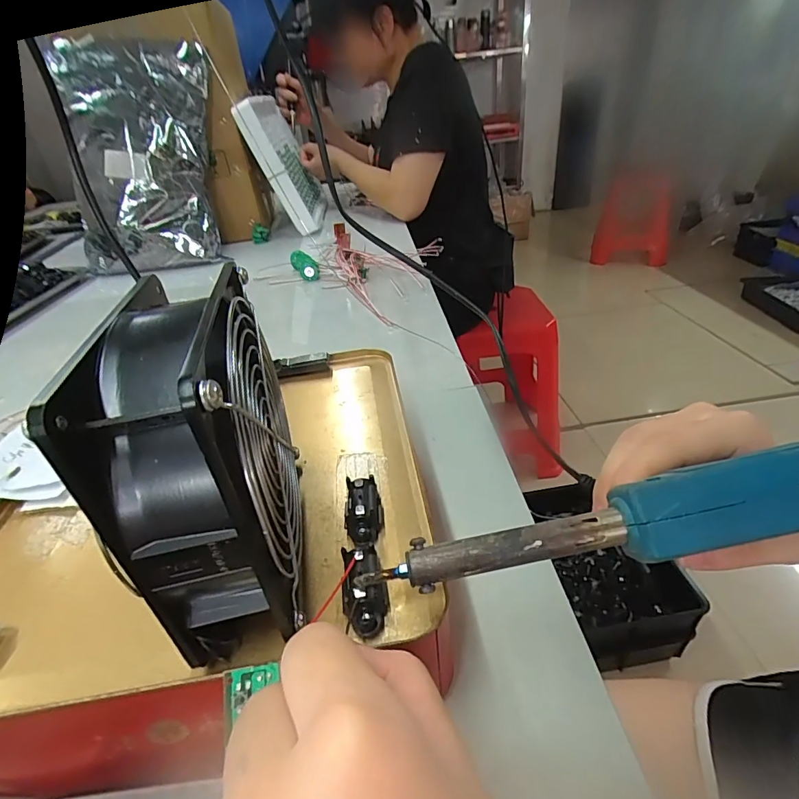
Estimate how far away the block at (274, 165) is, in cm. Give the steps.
Edge pixels: (246, 97), (319, 230)
Physical size ~ 32.7 cm
Size in pixels = sqrt((319 - 246)**2 + (230 - 97)**2) = 152 px
Focal length ~ 450 px
Distance from the camera = focal length * physical size / size in pixels = 450 * 32.7 / 152 = 96.8 cm
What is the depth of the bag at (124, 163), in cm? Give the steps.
Edge pixels: (118, 38), (118, 273)
Physical size ~ 41.5 cm
Size in pixels = 273 - 38 = 235 px
Distance from the camera = focal length * physical size / size in pixels = 450 * 41.5 / 235 = 79.5 cm
